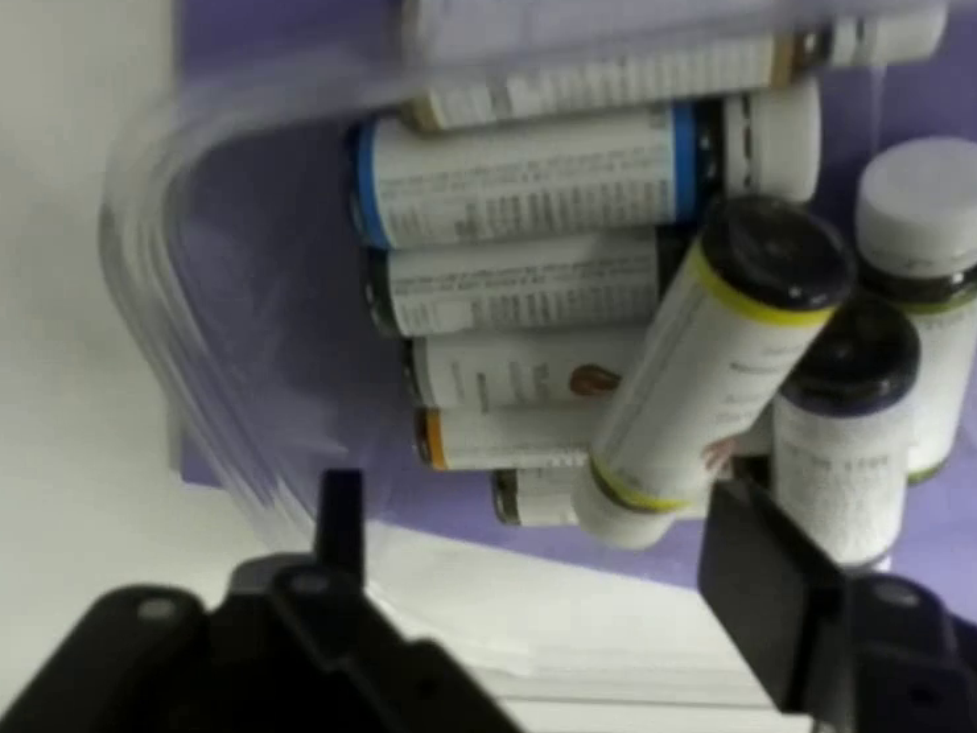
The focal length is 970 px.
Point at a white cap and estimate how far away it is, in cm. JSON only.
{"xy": [936, 181], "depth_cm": 16.4}
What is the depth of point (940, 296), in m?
0.169
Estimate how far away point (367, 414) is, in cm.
25.9
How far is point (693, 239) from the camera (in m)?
0.172
